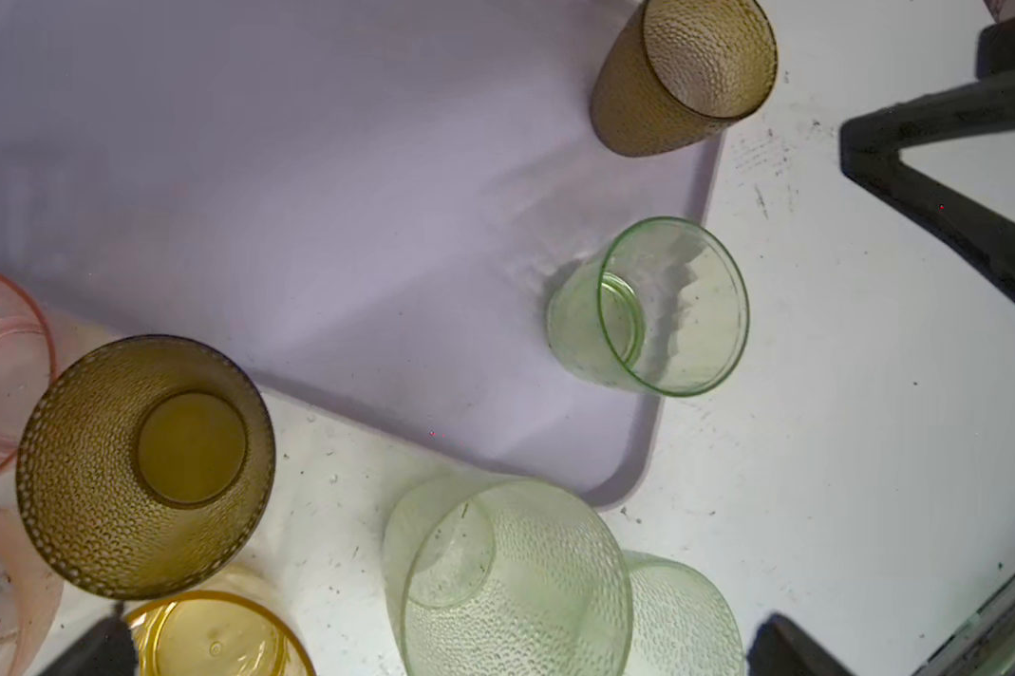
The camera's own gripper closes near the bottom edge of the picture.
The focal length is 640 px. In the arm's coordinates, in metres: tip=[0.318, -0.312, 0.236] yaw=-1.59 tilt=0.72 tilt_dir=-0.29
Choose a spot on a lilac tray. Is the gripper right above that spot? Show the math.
Lilac tray: at (243, 123)
Where the gripper would land: (324, 503)
Gap right in the image ~ -0.047 m
Gap up in the image ~ 0.173 m
Image right, in the arm's axes = (cos(yaw), sin(yaw)) = (cos(-1.59), sin(-1.59)) = (-0.019, -1.000)
Image up, in the arm's axes = (-sin(yaw), cos(yaw)) = (1.000, -0.019)
Move = gap right * image right + gap up * image up = -0.047 * (-0.019, -1.000) + 0.173 * (1.000, -0.019) = (0.174, 0.044) m
Target = tip + move = (0.318, -0.312) + (0.174, 0.044) = (0.492, -0.268) m
Distance to move = sqrt(0.174**2 + 0.044**2) = 0.179 m
Lined up (within 0.02 m)? 0.179 >= 0.02, so no
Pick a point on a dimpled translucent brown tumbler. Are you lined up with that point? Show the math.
Dimpled translucent brown tumbler: at (692, 61)
Where the gripper would land: (324, 503)
Gap right in the image ~ 0.192 m
Gap up in the image ~ 0.219 m
Image right, in the arm's axes = (cos(yaw), sin(yaw)) = (cos(-1.59), sin(-1.59)) = (-0.019, -1.000)
Image up, in the arm's axes = (-sin(yaw), cos(yaw)) = (1.000, -0.019)
Move = gap right * image right + gap up * image up = 0.192 * (-0.019, -1.000) + 0.219 * (1.000, -0.019) = (0.215, -0.196) m
Target = tip + move = (0.318, -0.312) + (0.215, -0.196) = (0.533, -0.508) m
Distance to move = sqrt(0.215**2 + (-0.196)**2) = 0.291 m
Lined up (within 0.02 m)? 0.291 >= 0.02, so no
